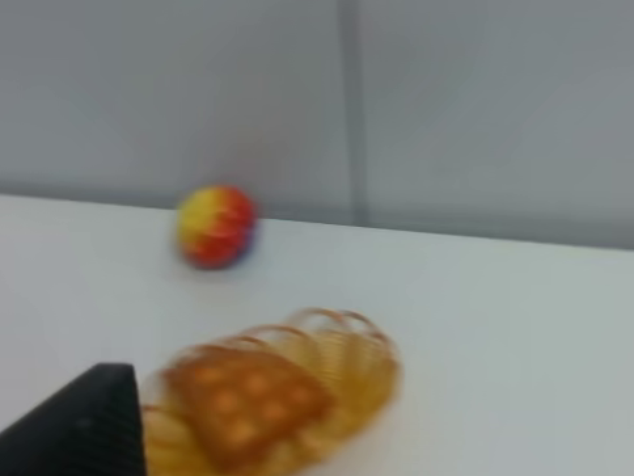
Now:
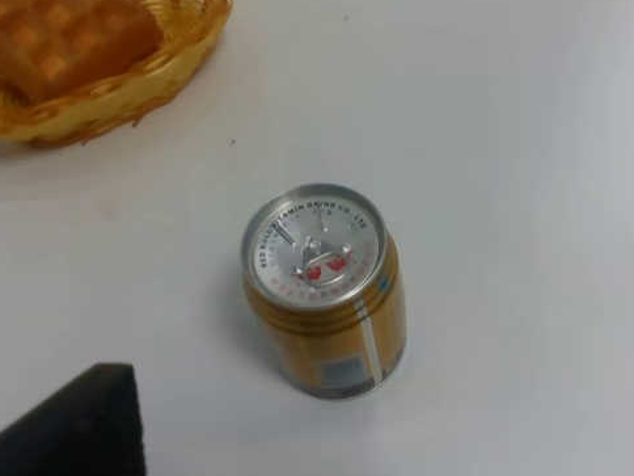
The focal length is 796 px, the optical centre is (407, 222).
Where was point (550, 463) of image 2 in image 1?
out of view
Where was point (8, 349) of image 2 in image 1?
out of view
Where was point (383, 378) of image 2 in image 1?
out of view
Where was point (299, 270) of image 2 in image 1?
out of view
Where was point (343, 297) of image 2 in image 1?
out of view
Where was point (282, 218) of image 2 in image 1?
out of view
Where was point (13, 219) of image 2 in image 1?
out of view
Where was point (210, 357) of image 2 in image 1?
out of view
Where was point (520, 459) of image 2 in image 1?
out of view
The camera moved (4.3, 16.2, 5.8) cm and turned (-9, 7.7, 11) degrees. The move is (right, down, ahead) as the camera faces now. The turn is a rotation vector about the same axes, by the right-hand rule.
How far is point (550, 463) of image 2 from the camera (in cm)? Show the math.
Match in image 1: out of view, so can't triangulate
Estimated depth: about 34.0 cm
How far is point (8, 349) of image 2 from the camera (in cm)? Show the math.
Match in image 1: out of view, so can't triangulate
Estimated depth: about 38.6 cm
